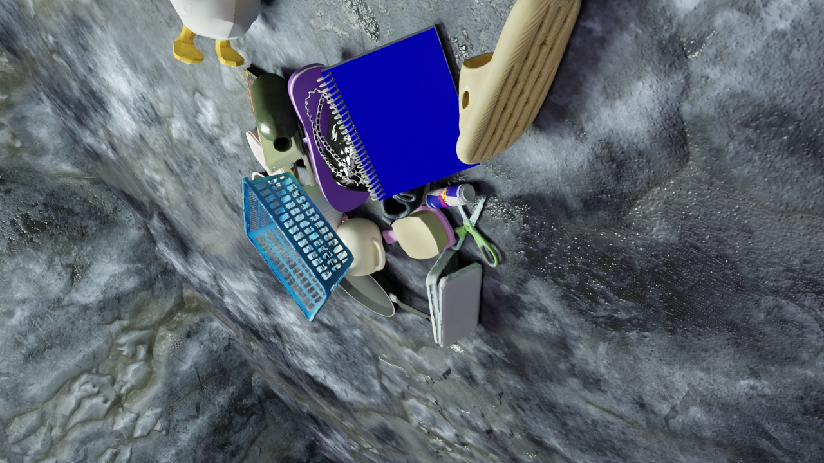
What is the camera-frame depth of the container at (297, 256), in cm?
118.3
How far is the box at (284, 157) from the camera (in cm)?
109.1
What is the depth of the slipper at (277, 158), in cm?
125.4
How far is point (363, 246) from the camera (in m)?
1.16
